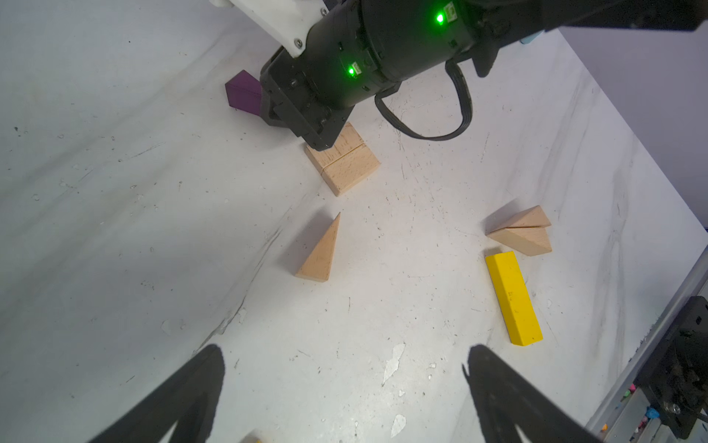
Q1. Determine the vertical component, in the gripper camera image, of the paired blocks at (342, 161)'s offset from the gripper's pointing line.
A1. 2.2 cm up

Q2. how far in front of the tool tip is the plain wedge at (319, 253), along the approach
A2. Approximately 11.2 cm

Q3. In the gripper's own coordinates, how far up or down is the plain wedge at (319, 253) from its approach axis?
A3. 3.0 cm down

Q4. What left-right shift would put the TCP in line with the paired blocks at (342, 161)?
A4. 0.6 cm to the left

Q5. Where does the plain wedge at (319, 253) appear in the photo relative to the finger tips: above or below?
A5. Above

